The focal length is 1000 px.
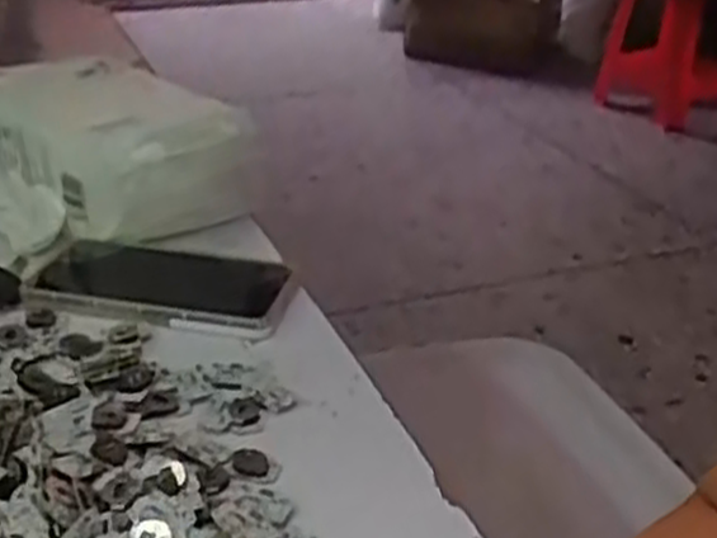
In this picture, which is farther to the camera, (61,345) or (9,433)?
(61,345)

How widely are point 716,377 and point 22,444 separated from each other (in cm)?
163.4

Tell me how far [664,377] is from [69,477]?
158.9cm

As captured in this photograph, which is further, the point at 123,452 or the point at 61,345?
the point at 61,345

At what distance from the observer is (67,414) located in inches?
20.17

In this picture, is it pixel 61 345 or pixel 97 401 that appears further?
pixel 61 345

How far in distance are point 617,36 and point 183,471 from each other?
247.6 centimetres

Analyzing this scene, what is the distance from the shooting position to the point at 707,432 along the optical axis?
1.799 m

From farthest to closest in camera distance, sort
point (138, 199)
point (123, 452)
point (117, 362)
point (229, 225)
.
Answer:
point (229, 225) > point (138, 199) > point (117, 362) > point (123, 452)

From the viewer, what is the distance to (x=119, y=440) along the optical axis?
49.0cm

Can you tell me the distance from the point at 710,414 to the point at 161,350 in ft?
4.837

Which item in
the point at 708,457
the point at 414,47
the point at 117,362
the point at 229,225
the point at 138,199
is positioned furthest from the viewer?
the point at 414,47

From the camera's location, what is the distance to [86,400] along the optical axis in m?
0.521

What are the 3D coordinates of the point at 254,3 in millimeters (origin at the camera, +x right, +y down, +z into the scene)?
(-255, -650, 2446)

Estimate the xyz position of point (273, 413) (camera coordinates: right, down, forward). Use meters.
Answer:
(-0.045, 0.076, 0.528)

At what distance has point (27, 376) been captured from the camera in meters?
0.544

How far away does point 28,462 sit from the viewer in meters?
0.459

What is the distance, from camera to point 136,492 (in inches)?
17.86

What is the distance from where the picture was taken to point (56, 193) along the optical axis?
0.696 metres

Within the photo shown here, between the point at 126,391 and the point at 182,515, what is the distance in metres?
0.119

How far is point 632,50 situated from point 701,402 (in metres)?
1.231

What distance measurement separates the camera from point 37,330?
23.31 inches

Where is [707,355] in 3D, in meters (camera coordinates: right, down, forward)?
(0.653, 0.163, 1.912)
